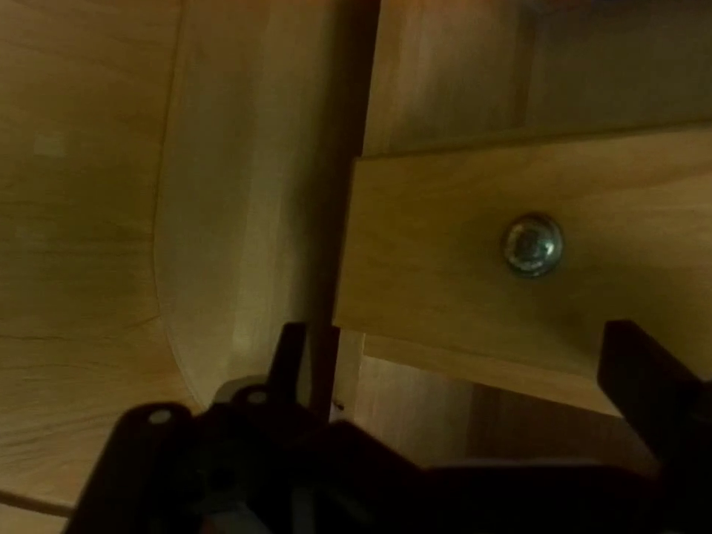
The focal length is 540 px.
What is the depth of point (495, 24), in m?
0.330
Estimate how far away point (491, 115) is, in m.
0.333
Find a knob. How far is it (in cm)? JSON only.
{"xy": [532, 245], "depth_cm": 17.5}
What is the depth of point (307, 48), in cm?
36.1
